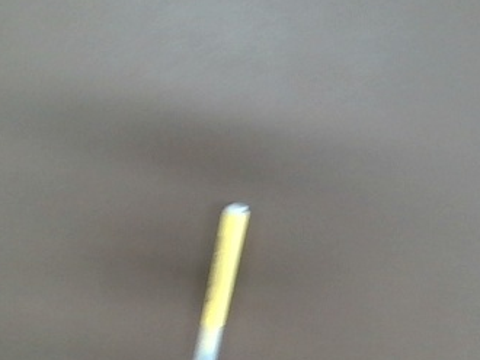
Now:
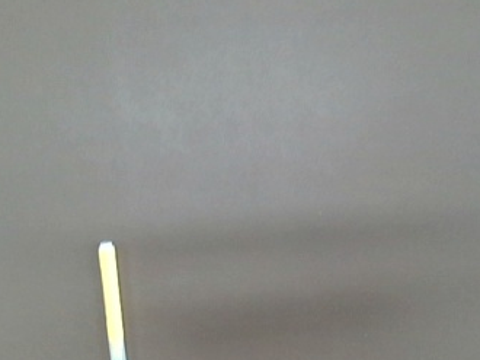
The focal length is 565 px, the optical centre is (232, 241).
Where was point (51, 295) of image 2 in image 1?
[146, 245]
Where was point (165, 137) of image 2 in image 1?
[360, 83]
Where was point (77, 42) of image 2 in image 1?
out of view
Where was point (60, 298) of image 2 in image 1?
[156, 252]
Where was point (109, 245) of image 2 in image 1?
[243, 203]
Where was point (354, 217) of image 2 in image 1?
out of view
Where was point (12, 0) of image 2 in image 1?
out of view
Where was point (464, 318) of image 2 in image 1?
out of view
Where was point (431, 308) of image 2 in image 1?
out of view
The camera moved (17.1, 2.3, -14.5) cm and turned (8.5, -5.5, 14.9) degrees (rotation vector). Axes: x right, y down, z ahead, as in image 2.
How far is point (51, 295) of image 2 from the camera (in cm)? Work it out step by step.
In image 1: (146, 245)
Lens distortion: small
With the camera's turn undone = (146, 245) rotated by (-8.5, 5.5, -14.9) degrees = (214, 343)
Parallax in x = 214 - 51 = 163 px
Pixels from centre = 214 - 232 = -18 px
Depth = (focal length * move right - pixels from centre * move ahead) / parallax = (565 * 17.1 - (-18) * (-14.5)) / 163 = (9661.5 - 261) / 163 = 9400.5 / 163 = 57.7 cm
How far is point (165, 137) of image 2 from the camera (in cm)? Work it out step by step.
In image 1: (360, 83)
Lens distortion: small
With the camera's turn undone = (360, 83) rotated by (-8.5, 5.5, -14.9) degrees = (378, 133)
Parallax in x = 378 - 165 = 213 px
Pixels from centre = 378 - 232 = 146 px
Depth = (focal length * move right - pixels from centre * move ahead) / parallax = (565 * 17.1 - 146 * (-14.5)) / 213 = (9661.5 - (-2117)) / 213 = 11778.5 / 213 = 55.3 cm
